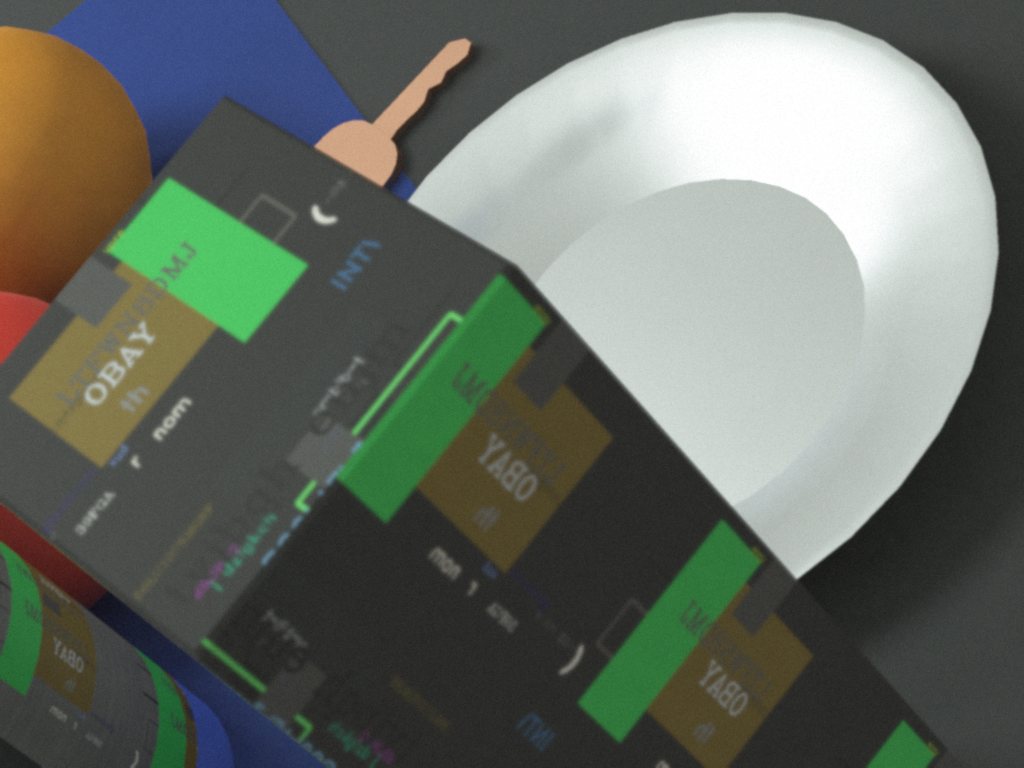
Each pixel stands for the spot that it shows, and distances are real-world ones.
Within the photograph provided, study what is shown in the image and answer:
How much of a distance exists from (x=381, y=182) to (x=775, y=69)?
0.360 feet

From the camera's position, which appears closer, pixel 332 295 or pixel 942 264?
pixel 332 295

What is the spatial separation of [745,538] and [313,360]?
0.081 m

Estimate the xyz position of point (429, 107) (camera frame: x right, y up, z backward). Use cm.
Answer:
(-2.0, 6.8, -78.4)

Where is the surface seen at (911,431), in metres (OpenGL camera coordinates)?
(0.080, -0.010, -0.643)

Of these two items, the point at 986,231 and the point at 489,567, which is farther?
the point at 986,231

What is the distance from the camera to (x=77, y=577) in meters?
0.715

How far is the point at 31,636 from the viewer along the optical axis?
0.646 m

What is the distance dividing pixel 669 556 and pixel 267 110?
1.199 feet

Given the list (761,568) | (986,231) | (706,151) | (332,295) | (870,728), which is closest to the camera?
(332,295)

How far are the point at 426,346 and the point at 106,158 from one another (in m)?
0.362

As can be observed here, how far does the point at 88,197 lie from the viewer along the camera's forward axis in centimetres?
76.8

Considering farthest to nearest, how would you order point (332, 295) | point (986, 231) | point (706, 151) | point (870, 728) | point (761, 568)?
point (706, 151) > point (986, 231) > point (870, 728) > point (761, 568) > point (332, 295)

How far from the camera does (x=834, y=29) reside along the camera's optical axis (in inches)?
27.82

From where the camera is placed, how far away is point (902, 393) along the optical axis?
25.72 inches

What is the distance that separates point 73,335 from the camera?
18.02 inches

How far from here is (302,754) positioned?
27.48 inches

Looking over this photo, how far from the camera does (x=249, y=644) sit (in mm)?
420

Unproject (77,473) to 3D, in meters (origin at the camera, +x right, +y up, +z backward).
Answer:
(-0.060, -0.012, -0.443)

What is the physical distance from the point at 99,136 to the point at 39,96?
0.017m

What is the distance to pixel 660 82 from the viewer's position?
0.730 meters
